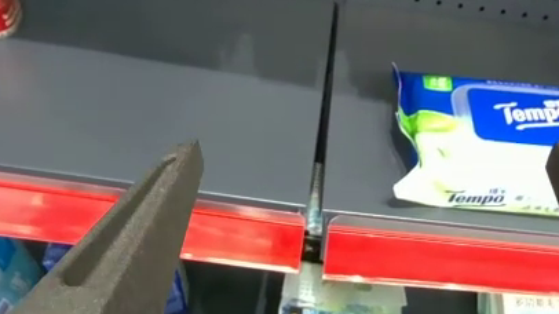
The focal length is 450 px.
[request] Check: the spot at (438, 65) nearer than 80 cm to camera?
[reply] yes
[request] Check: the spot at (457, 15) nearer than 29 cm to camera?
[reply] no
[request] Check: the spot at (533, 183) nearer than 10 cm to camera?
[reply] no
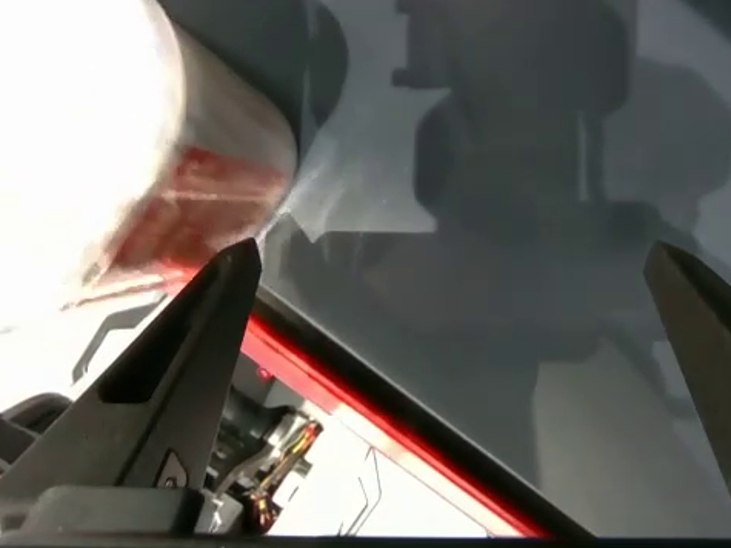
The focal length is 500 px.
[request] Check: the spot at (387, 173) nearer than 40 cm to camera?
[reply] yes
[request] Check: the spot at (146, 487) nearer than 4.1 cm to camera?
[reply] no
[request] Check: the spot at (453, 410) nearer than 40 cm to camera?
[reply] yes
